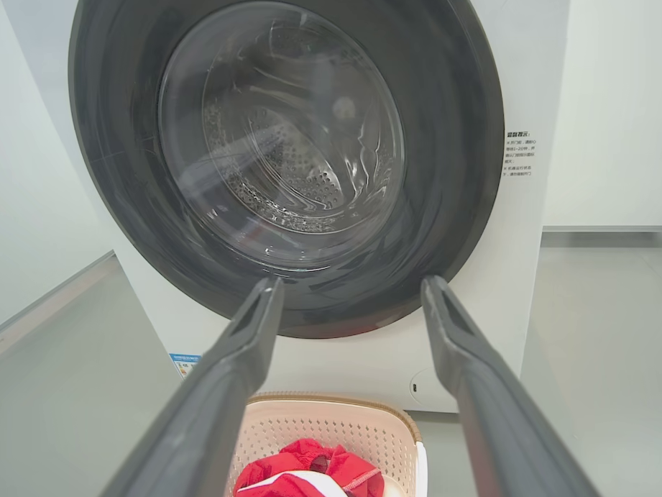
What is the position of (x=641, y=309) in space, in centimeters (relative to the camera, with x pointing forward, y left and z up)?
(75.3, -74.2, -14.3)

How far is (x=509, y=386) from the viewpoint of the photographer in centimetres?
6.9

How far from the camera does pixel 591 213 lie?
93.6 centimetres

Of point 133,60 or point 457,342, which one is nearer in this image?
point 457,342

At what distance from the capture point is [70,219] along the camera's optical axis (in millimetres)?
1281

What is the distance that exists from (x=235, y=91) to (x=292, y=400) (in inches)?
16.46

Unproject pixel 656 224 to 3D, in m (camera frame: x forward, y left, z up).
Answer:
(0.898, -0.914, 0.074)

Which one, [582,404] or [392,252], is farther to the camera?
[582,404]

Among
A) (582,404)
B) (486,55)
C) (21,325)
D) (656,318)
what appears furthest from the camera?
(21,325)

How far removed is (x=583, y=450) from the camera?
493 mm

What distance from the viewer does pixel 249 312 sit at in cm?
10.2

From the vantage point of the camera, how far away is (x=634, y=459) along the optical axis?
46.7 centimetres

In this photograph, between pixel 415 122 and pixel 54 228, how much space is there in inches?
51.80

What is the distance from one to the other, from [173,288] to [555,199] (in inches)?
38.31

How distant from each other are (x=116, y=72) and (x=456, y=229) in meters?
0.41

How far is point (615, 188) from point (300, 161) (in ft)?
2.98

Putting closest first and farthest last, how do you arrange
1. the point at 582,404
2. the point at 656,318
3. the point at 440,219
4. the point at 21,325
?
the point at 440,219 → the point at 582,404 → the point at 656,318 → the point at 21,325

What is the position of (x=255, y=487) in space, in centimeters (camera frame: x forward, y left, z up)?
(42.9, 9.7, -30.2)

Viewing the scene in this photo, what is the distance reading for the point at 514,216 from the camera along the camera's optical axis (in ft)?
1.32

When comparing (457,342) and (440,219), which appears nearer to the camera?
(457,342)

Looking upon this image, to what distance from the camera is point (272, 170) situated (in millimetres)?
492

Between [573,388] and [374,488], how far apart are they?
431 millimetres

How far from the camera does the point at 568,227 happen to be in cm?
97.1
